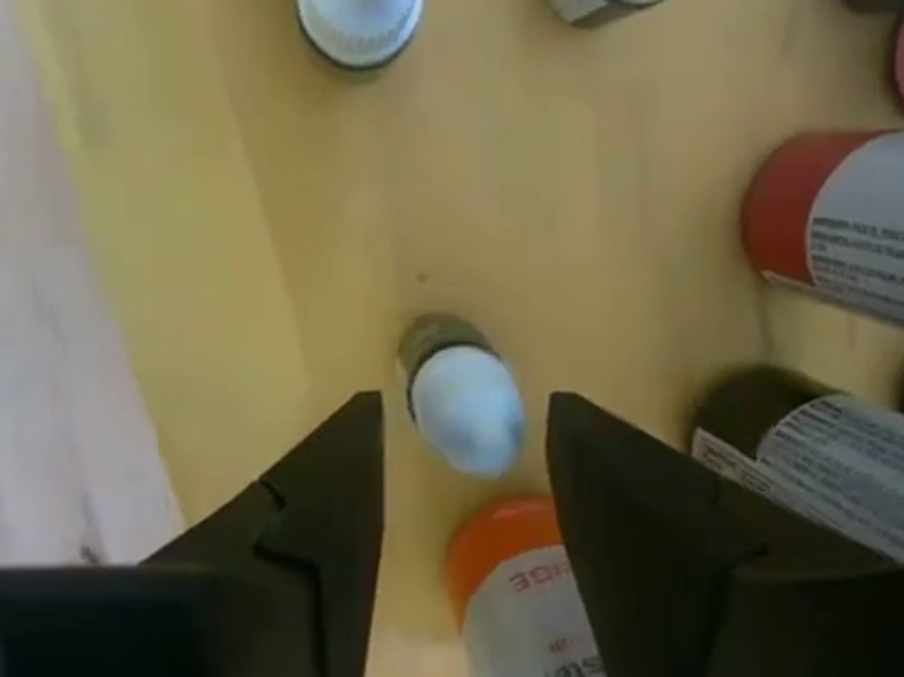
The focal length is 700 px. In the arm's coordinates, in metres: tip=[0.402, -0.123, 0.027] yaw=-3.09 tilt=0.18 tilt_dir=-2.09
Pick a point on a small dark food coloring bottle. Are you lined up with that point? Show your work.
Small dark food coloring bottle: pixel (902, 485)
Spot straight below the gripper: (466, 417)
Offset right in the picture ≈ 0.068 m
Offset up in the picture ≈ -0.009 m
Picture right, in the arm's axes = (cos(yaw), sin(yaw)) = (cos(-3.09), sin(-3.09)) = (-0.999, -0.052)
Picture up, in the arm's axes = (-sin(yaw), cos(yaw)) = (0.052, -0.999)
Move = offset right × picture right + offset up × picture up = 0.068 × (-0.999, -0.052) + (-0.009) × (0.052, -0.999) = (-0.068, 0.005) m
Goal = tip + move = (0.402, -0.123) + (-0.068, 0.005) = (0.334, -0.118) m
Length of the move = √((-0.068)² + 0.005²) = 0.068 m
Lined up (within 0.02 m)? 0.068 ≥ 0.02, so no
